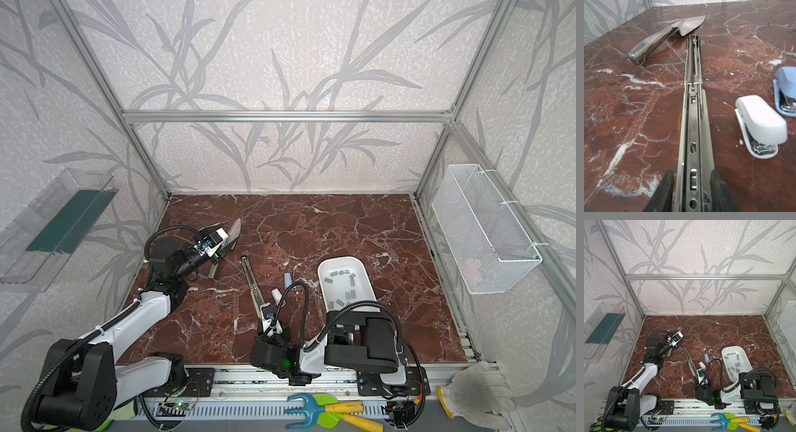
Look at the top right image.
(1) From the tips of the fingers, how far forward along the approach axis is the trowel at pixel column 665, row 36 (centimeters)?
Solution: The gripper's remaining advance to be level with the trowel at pixel column 665, row 36 is 26.9 centimeters.
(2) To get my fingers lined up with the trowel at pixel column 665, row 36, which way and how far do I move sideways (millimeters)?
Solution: To line the gripper up with the trowel at pixel column 665, row 36, it needs to move 57 millimeters left.
